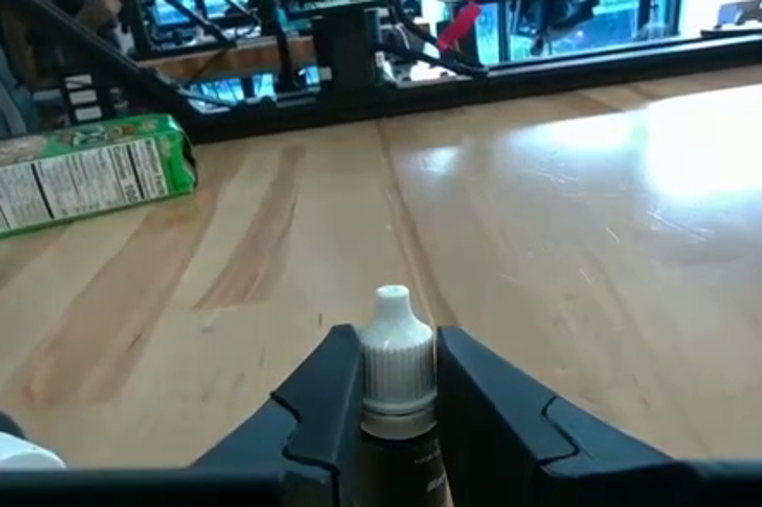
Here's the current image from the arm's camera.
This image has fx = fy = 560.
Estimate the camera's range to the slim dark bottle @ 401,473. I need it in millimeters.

Somewhere near 99 millimeters.

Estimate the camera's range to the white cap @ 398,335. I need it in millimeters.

Somewhere near 94 millimeters.

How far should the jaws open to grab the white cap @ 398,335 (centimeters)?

It's about 1.2 centimeters across.

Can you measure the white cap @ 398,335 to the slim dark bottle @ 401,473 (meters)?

My estimate is 0.025 meters.

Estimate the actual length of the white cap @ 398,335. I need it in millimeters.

22 millimeters, roughly.

